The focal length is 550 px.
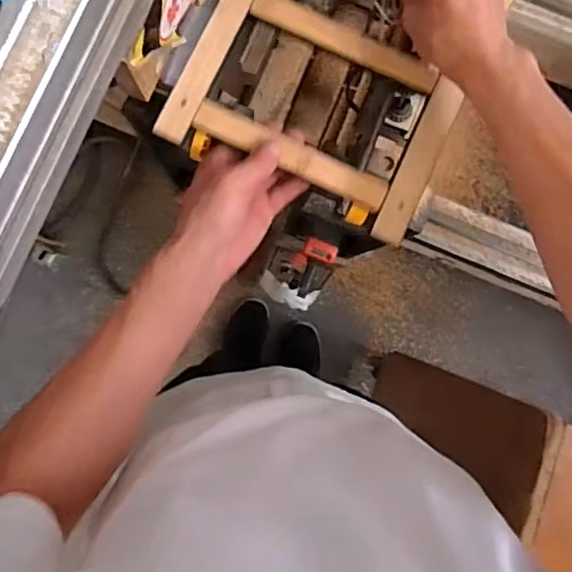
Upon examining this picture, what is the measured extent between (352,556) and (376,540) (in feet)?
0.056

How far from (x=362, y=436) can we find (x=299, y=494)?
4.05 inches

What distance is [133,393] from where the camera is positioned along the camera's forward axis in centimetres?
42.1

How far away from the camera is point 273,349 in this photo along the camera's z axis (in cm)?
150.7

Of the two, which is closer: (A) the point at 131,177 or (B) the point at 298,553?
(B) the point at 298,553

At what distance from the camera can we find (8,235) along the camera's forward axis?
27.7 cm

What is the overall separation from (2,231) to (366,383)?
1342 mm

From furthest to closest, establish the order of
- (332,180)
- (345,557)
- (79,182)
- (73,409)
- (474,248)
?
(79,182) → (474,248) → (332,180) → (73,409) → (345,557)

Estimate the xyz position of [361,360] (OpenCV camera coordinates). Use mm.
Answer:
(203, 193, 1562)

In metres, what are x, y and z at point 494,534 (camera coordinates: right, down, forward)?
(0.097, 0.114, 0.281)

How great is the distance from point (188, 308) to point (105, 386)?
84 millimetres

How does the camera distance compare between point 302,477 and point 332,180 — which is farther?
point 332,180

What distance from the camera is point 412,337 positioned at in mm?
1581

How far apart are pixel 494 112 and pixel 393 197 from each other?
0.112 metres

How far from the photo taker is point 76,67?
26.5 centimetres

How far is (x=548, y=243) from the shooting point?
1.266 feet

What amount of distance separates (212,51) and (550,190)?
301mm

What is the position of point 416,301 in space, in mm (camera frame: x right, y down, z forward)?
(358, 34, 1570)

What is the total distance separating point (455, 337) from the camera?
1.570 meters

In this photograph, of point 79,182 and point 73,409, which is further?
point 79,182

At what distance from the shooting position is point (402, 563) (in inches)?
10.22

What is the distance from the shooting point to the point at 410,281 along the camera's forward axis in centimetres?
156.3

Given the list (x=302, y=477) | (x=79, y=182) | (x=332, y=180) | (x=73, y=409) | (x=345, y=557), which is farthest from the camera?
(x=79, y=182)
